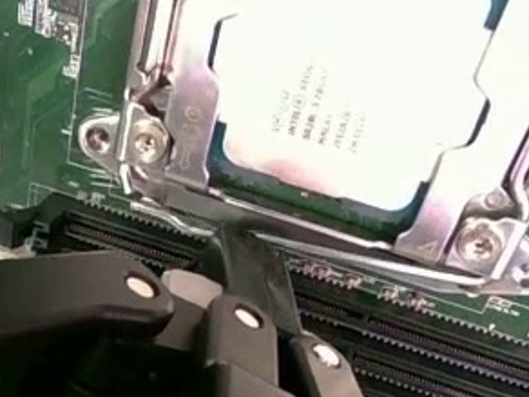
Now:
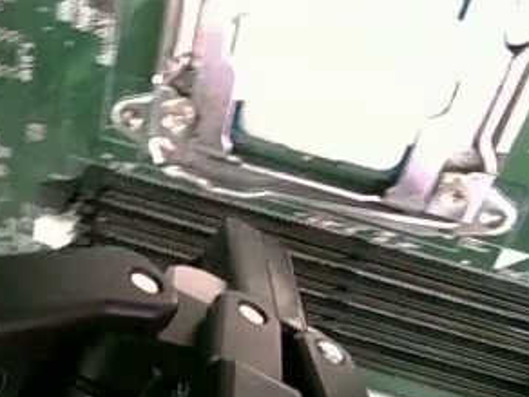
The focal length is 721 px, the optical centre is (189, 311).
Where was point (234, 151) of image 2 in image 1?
[217, 183]
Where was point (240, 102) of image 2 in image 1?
[221, 124]
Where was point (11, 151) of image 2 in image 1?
out of view
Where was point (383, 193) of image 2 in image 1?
[393, 239]
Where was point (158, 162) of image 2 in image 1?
[130, 192]
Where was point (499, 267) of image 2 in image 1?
out of view
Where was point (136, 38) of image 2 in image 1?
[104, 47]
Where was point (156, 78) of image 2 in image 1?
[126, 94]
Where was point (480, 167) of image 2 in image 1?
[512, 212]
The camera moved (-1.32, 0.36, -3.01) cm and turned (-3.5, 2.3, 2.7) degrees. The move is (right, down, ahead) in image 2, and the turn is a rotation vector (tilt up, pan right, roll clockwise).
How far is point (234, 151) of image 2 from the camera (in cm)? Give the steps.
Match in image 1: (217, 183)
Lens distortion: small
Corrected for the turn = (217, 183) rotated by (3.5, -2.3, -2.7) degrees = (181, 137)
Disparity in x = 181 - 234 = -53 px
Pixels from centre = 181 - 189 = -8 px
Depth = (focal length * move right - pixels from centre * move ahead) / disparity = (721 * (-1.32) - (-8) * (-3.01)) / (-53) = (-951.72 - 24.08) / (-53) = -975.8 / (-53) = 18.4 cm
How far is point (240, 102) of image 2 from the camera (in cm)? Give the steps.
Match in image 1: (221, 124)
Lens distortion: small
Corrected for the turn = (221, 124) rotated by (3.5, -2.3, -2.7) degrees = (182, 76)
Disparity in x = 182 - 240 = -58 px
Pixels from centre = 182 - 189 = -7 px
Depth = (focal length * move right - pixels from centre * move ahead) / disparity = (721 * (-1.32) - (-7) * (-3.01)) / (-58) = (-951.72 - 21.07) / (-58) = -972.79 / (-58) = 16.8 cm
